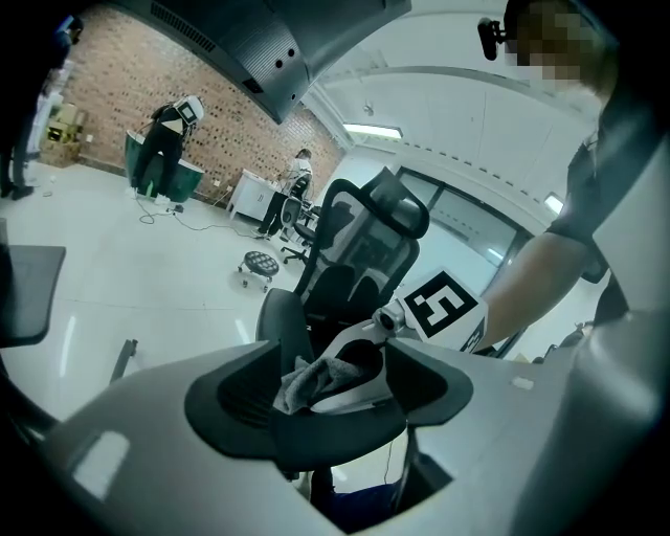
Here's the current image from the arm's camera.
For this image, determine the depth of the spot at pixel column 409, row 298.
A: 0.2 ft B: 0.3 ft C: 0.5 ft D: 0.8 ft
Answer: C
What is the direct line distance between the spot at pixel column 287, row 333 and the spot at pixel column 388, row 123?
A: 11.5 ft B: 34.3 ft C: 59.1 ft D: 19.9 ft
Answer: A
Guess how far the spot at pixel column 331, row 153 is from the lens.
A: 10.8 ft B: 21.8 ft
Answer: A
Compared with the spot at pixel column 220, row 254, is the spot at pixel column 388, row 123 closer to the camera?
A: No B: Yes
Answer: A
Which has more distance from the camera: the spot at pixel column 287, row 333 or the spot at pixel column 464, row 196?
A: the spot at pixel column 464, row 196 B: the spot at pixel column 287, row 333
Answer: A
